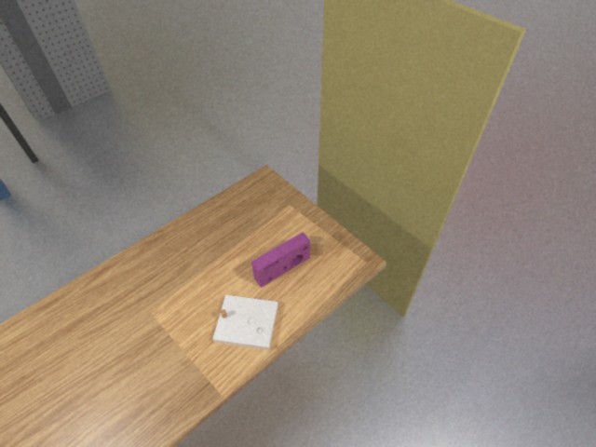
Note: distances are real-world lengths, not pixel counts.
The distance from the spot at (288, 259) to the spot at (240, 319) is 20.6 cm.
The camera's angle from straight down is 39 degrees.
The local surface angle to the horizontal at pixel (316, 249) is 90 degrees.
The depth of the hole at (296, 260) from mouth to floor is 1.8 cm.
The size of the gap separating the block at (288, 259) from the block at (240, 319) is 4.6 cm.
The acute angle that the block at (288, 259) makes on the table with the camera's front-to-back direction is 56 degrees.
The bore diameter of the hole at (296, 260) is 4.5 cm.
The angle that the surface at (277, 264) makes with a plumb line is 1 degree.
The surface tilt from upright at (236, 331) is 90 degrees.
